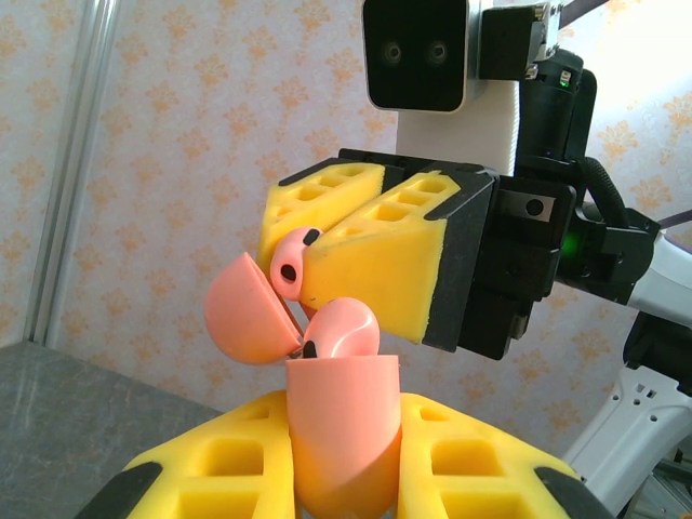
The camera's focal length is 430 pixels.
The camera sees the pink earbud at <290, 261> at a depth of 10.4 cm.
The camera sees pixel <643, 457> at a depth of 36.6 cm.
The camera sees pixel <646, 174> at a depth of 63.1 cm.
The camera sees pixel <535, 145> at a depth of 21.8 cm.
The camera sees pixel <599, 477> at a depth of 36.7 cm.
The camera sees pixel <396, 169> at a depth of 15.8 cm.
